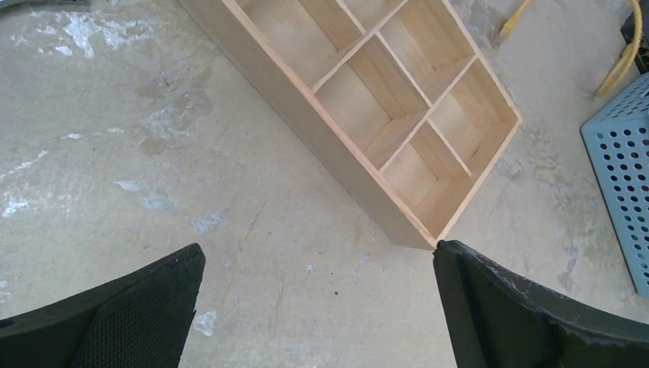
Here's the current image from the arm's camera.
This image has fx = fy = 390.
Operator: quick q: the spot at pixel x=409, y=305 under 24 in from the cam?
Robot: Yep.
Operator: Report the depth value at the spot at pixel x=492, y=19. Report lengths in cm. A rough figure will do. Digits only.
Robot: 41
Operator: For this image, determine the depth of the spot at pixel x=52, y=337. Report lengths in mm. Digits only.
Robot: 74
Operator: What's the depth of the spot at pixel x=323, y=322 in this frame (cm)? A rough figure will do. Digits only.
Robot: 31
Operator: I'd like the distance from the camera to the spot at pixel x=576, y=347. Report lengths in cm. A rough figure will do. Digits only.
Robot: 6
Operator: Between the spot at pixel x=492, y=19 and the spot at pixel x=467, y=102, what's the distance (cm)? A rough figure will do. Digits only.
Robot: 12
